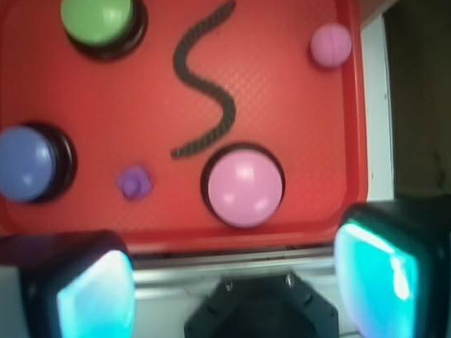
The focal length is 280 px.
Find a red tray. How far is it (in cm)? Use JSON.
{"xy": [126, 110], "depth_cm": 28.1}
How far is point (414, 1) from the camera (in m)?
0.280
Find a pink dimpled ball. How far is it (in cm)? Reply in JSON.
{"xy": [331, 43], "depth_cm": 26.3}
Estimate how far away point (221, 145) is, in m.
0.285
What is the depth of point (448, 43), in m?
0.256
